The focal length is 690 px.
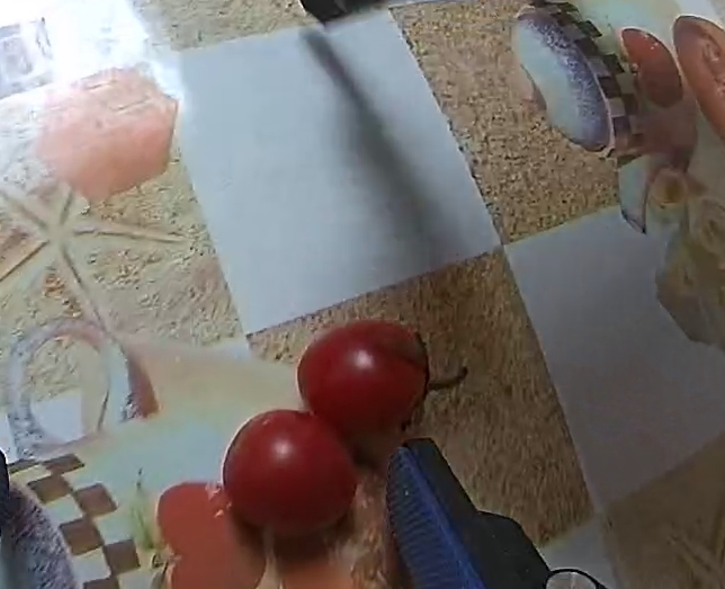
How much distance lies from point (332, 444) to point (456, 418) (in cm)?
3.6

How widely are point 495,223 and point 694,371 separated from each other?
68mm

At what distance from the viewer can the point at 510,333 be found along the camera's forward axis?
0.505ft

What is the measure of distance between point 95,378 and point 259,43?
85mm

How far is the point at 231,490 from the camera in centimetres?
12.0

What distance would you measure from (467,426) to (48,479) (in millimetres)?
86

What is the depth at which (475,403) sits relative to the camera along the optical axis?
0.485 feet

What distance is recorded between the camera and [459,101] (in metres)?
0.165

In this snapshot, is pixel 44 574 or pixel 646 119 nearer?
pixel 44 574

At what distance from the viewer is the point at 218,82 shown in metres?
0.149

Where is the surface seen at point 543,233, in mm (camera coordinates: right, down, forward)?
(44, -14, 163)

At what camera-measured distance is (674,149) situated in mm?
183

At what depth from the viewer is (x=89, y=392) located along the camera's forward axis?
0.412 ft

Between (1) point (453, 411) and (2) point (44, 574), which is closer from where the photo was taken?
(2) point (44, 574)

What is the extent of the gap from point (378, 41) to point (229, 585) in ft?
0.419

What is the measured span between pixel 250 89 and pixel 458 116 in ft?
0.166

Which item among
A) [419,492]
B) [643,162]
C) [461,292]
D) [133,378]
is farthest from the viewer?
[643,162]

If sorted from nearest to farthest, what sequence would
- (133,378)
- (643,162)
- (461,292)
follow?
(133,378) < (461,292) < (643,162)

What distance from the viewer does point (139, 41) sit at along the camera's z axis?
0.146 meters

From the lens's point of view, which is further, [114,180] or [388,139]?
[388,139]

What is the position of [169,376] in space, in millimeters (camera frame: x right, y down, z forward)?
(-37, 16, 131)

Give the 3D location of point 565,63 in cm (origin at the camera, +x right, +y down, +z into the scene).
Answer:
(5.8, -6.1, 17.9)

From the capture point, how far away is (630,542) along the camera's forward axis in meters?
0.152
